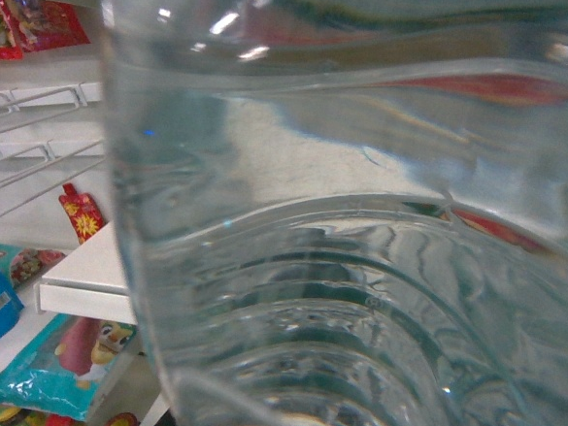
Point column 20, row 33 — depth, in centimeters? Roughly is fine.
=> Its depth is about 55 centimeters.
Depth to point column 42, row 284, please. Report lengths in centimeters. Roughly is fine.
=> 42 centimeters or so.
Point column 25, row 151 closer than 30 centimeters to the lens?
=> no
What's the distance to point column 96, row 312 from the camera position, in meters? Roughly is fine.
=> Looks like 0.40 meters.
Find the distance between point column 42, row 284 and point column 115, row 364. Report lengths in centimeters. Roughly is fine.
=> They're about 22 centimeters apart.
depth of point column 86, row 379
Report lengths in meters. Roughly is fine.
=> Around 0.56 meters.
